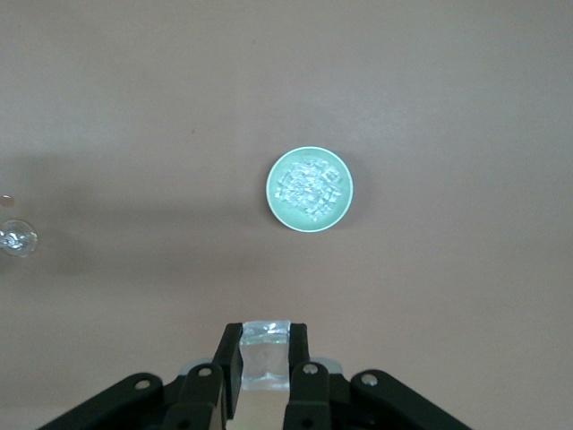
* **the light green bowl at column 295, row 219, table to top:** 4 cm.
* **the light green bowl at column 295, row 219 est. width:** 14 cm.
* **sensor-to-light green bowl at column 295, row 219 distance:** 57 cm.
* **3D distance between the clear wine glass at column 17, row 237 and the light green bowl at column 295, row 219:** 50 cm.
